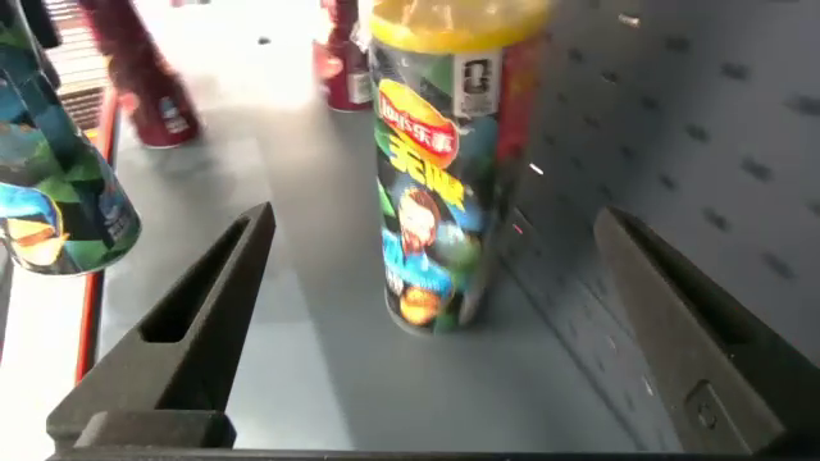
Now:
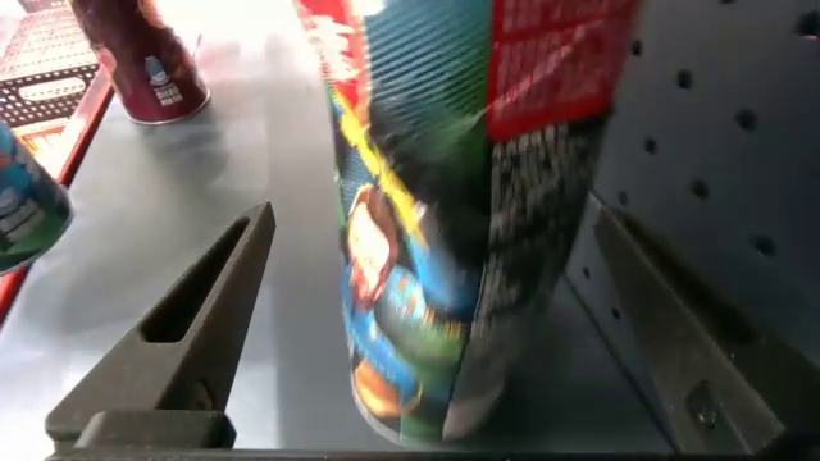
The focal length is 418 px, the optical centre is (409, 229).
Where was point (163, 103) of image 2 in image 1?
[171, 131]
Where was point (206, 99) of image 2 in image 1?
[203, 126]
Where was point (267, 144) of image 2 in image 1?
[261, 159]
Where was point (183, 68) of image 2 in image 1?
[186, 103]
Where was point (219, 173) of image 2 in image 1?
[229, 184]
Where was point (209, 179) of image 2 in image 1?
[222, 189]
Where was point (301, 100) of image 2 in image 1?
[281, 123]
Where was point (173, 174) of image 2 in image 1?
[192, 187]
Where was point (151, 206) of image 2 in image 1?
[182, 212]
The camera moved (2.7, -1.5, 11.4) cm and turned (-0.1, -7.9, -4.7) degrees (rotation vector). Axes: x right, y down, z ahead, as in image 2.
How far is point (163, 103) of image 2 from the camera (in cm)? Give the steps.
Match in image 1: (171, 131)
Lens distortion: small
With the camera's turn undone = (171, 131) rotated by (0.1, 7.9, 4.7) degrees = (250, 121)
Parallax in x = 250 - 163 = 87 px
Pixels from centre = 250 - 409 = -159 px
Depth = (focal length * move right - pixels from centre * move ahead) / parallax = (418 * 2.7 - (-159) * 11.4) / 87 = (1128.6 - (-1812.6)) / 87 = 2941.2 / 87 = 33.8 cm
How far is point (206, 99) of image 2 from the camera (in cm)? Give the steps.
Match in image 1: (203, 126)
Lens distortion: small
With the camera's turn undone = (203, 126) rotated by (0.1, 7.9, 4.7) degrees = (279, 117)
Parallax in x = 279 - 206 = 73 px
Pixels from centre = 279 - 409 = -130 px
Depth = (focal length * move right - pixels from centre * move ahead) / parallax = (418 * 2.7 - (-130) * 11.4) / 73 = (1128.6 - (-1482)) / 73 = 2610.6 / 73 = 35.8 cm
